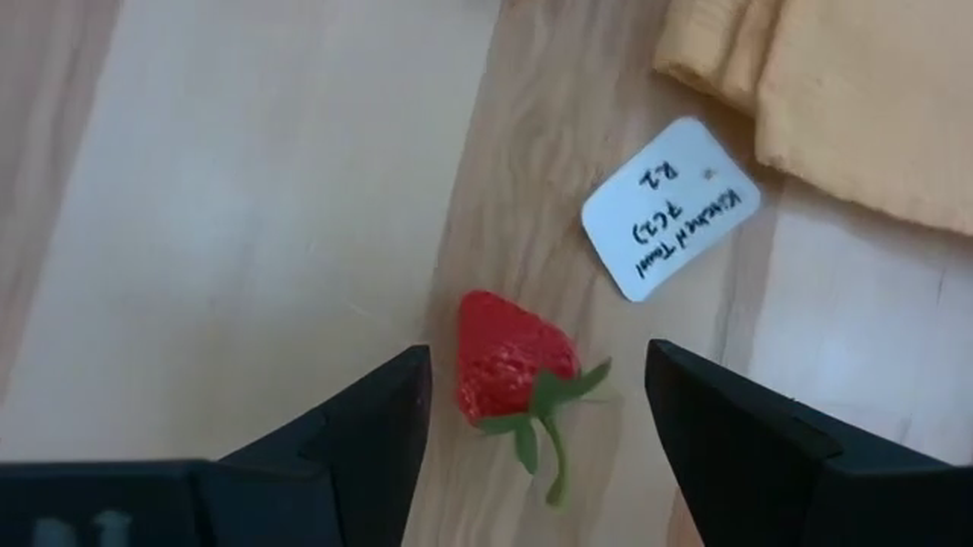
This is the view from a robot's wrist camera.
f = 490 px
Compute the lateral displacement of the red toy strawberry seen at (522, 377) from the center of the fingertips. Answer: 0.3 centimetres to the left
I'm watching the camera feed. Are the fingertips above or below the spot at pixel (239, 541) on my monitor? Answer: above
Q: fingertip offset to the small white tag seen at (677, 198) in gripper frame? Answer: 4.6 centimetres to the right, 2.8 centimetres up, 5.1 centimetres forward
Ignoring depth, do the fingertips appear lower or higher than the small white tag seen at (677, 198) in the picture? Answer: lower
